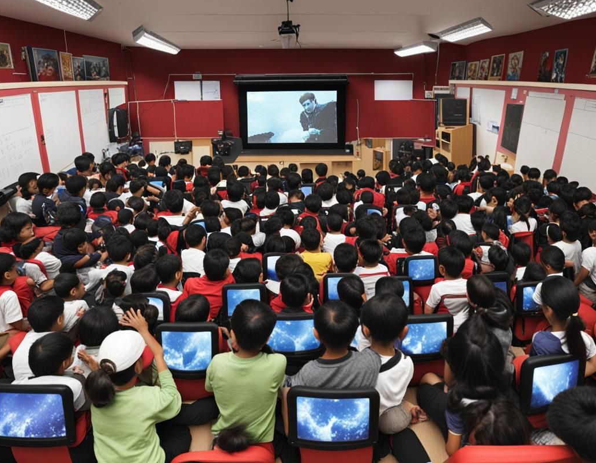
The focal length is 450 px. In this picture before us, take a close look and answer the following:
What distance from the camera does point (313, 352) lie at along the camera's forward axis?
2.53m

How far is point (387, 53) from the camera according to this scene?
1132cm

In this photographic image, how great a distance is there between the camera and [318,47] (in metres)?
11.0

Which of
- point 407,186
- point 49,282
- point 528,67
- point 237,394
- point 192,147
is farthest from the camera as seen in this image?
point 192,147

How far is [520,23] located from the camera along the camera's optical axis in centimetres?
670

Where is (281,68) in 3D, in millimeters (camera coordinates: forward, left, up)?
(11480, 417, 4201)

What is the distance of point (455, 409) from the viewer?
1.85m

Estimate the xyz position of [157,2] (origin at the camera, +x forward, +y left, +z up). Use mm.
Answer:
(5320, 1656, 2708)

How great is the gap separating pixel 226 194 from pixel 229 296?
10.5 feet

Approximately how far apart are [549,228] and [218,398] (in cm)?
319

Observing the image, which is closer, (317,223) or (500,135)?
(317,223)

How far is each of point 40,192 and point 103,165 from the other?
4.71ft

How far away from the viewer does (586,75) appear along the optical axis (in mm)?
5970

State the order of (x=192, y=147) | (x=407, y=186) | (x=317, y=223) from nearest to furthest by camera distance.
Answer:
(x=317, y=223)
(x=407, y=186)
(x=192, y=147)

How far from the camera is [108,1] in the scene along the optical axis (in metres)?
5.21

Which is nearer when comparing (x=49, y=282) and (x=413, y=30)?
(x=49, y=282)

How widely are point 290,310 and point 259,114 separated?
31.2 ft

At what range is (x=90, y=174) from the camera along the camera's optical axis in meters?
6.53

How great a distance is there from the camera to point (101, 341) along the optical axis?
7.48 feet

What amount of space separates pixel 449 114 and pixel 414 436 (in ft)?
30.1

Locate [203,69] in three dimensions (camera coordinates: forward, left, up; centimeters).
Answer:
(1147, 240, 415)

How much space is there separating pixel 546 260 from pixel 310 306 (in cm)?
177

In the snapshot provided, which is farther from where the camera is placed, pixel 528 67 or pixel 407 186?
pixel 528 67
